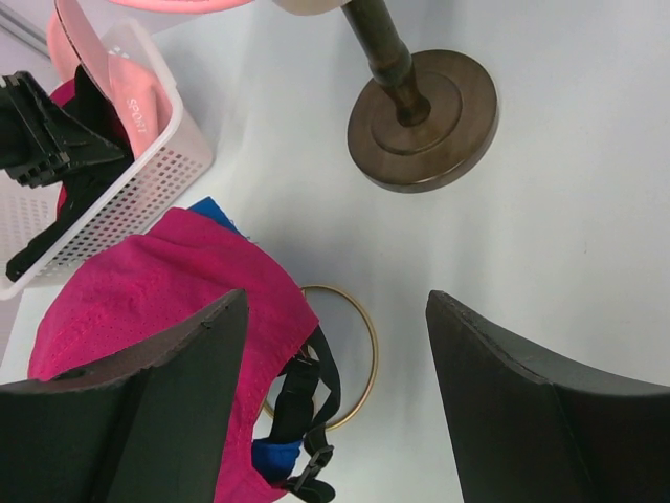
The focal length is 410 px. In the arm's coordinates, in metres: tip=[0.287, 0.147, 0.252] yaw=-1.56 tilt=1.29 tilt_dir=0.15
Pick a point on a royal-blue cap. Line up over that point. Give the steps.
Royal-blue cap: at (275, 459)
Going straight down, the gripper lands at: (460, 355)
Gap right in the picture ~ -0.078 m
Gap up in the picture ~ -0.067 m
Picture right, in the arm's axes = (cos(yaw), sin(yaw)) = (cos(-1.56), sin(-1.56)) = (0.011, -1.000)
Picture up, in the arm's axes = (-sin(yaw), cos(yaw)) = (1.000, 0.011)
Move = gap right * picture right + gap up * picture up = -0.078 * (0.011, -1.000) + (-0.067) * (1.000, 0.011) = (-0.068, 0.077) m
Target = tip + move = (0.287, 0.147) + (-0.068, 0.077) = (0.219, 0.224) m
Length of the move = sqrt((-0.068)**2 + 0.077**2) = 0.103 m
Already lined up (within 0.02 m)? 0.103 >= 0.02, so no
